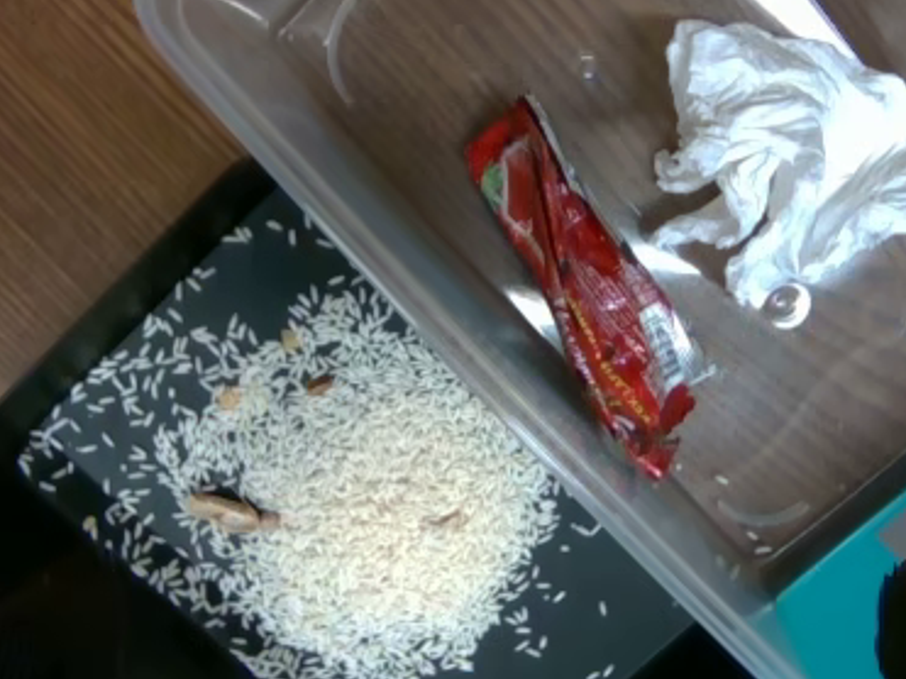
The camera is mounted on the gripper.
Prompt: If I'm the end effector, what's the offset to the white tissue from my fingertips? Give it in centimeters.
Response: It needs 9.8 cm right, 0.9 cm up and 17.3 cm forward.

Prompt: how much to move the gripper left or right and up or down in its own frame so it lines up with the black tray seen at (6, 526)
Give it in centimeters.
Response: In the tool frame, pointing the fingers straight at the black tray seen at (6, 526) calls for a shift of 18.7 cm left and 12.9 cm down.

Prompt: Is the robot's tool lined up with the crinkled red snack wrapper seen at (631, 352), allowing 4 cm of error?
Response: no

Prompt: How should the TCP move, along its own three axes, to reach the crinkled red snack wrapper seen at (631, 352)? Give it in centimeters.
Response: Using the gripper's own axes, the move from the fingertips to the crinkled red snack wrapper seen at (631, 352) is 4.5 cm right, 6.9 cm down and 18.3 cm forward.

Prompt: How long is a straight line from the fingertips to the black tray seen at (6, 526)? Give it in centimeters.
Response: The fingertips are 27.7 cm from the black tray.

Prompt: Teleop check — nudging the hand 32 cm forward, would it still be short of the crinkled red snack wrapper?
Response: no

